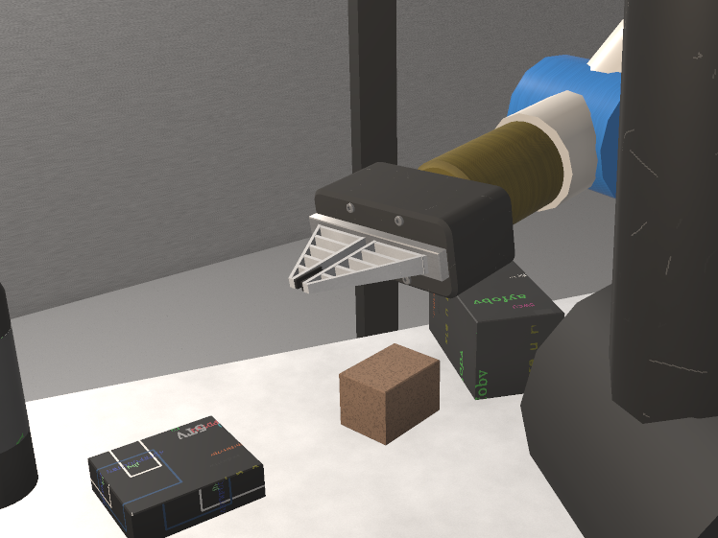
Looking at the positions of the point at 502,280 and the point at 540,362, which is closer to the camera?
the point at 540,362

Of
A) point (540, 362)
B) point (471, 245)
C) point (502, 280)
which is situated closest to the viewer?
point (540, 362)

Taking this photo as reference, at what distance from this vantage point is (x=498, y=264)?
0.46 meters

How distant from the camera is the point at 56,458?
2.191ft

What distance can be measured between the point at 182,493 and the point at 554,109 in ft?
1.05

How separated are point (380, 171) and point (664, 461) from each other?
25.6cm

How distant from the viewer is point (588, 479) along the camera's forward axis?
0.32 m

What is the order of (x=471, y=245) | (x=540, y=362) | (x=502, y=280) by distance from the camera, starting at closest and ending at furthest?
(x=540, y=362), (x=471, y=245), (x=502, y=280)

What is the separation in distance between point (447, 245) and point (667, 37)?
0.633 feet

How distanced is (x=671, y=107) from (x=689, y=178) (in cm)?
2.0

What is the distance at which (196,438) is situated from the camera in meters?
0.64

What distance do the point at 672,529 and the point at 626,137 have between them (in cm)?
11.5

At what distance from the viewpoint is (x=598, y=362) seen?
334 mm

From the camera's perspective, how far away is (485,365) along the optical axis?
718mm

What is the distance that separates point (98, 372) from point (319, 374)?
1999 millimetres

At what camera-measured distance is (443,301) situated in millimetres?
785

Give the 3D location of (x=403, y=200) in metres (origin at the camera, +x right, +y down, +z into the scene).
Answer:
(0.022, -0.033, 0.459)

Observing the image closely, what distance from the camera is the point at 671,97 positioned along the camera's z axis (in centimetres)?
25.8

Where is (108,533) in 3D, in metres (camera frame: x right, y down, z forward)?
(-0.155, 0.165, 0.590)

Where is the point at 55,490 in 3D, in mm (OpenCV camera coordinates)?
(-202, 148, 633)

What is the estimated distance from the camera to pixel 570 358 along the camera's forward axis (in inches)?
13.72
